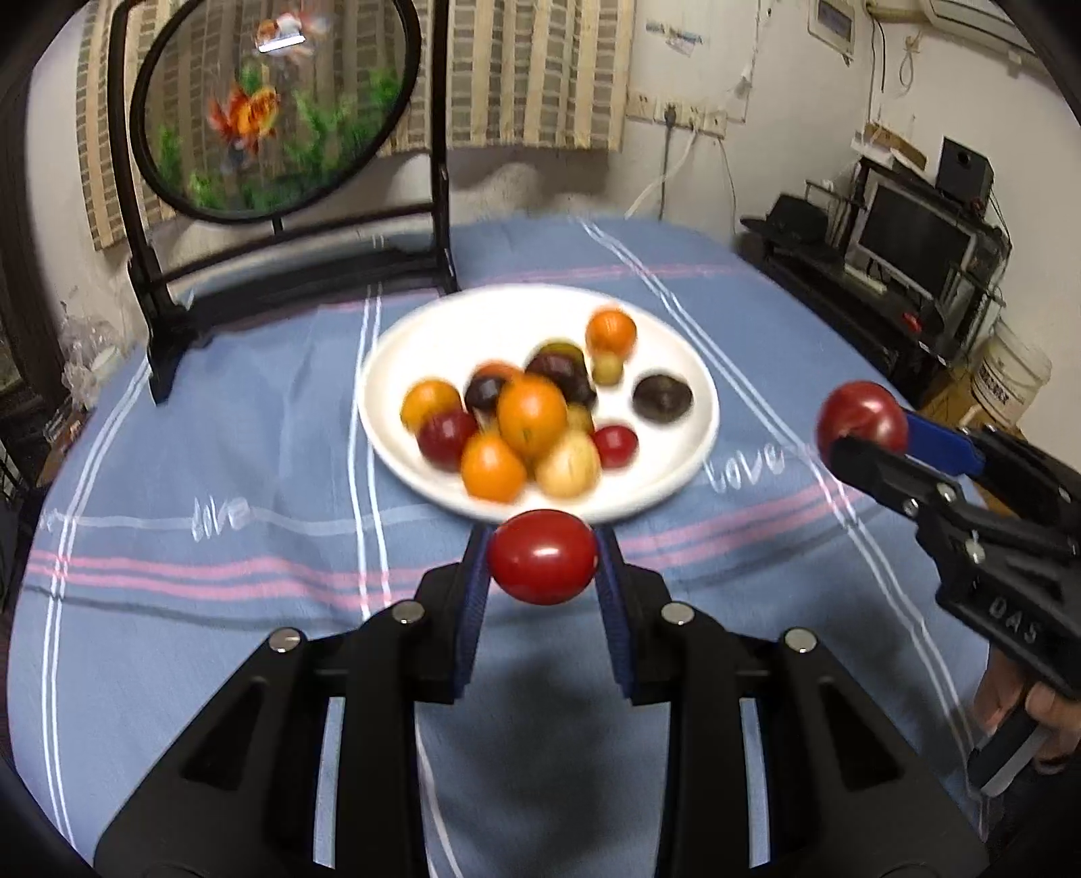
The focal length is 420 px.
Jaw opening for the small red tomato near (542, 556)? 3.0 cm
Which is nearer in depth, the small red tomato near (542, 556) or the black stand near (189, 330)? the small red tomato
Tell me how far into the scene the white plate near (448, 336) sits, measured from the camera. 34.4 cm
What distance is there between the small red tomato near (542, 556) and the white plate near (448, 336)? 27.6 cm
